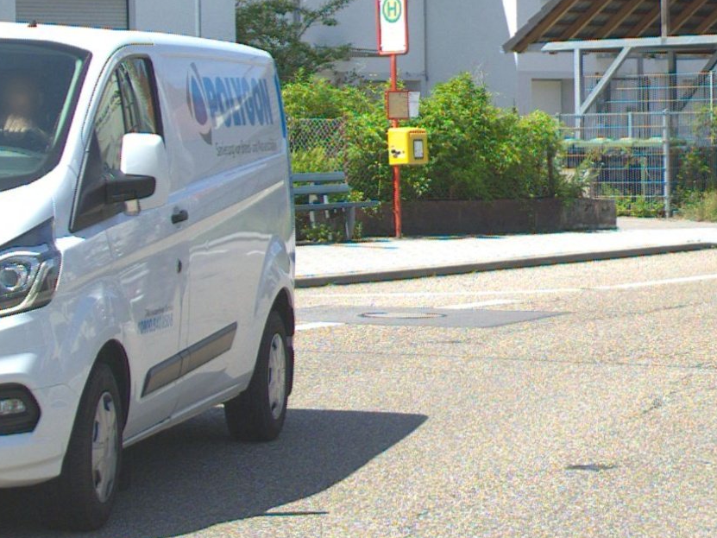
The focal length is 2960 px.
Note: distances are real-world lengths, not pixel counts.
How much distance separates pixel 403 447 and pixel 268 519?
8.79 ft

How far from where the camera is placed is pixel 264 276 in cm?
1364

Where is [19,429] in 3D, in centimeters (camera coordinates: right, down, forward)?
(-124, 58, 1093)

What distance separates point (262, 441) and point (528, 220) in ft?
73.7

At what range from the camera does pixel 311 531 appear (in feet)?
37.7

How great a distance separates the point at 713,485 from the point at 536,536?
6.17 feet

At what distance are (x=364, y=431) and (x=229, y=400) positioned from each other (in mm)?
1846

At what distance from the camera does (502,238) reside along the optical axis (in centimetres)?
3468

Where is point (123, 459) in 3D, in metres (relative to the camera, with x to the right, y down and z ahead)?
(-0.90, 0.72, 11.41)

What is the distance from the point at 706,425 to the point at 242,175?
135 inches

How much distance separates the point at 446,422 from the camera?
51.1 ft

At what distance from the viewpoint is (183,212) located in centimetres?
1184

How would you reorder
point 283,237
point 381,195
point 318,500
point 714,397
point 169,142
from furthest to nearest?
point 381,195
point 714,397
point 283,237
point 318,500
point 169,142

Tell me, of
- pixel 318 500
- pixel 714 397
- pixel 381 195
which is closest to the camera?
pixel 318 500

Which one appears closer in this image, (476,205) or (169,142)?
(169,142)

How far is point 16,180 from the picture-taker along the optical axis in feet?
36.9

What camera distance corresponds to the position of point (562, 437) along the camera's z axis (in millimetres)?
14899

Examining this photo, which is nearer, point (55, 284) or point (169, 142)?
point (55, 284)

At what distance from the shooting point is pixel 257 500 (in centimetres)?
1247

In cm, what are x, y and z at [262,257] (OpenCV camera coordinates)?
(-44, -5, 1361)

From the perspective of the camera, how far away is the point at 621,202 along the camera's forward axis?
1505 inches

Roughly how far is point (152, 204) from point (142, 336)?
0.56 m

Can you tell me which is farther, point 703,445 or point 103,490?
point 703,445
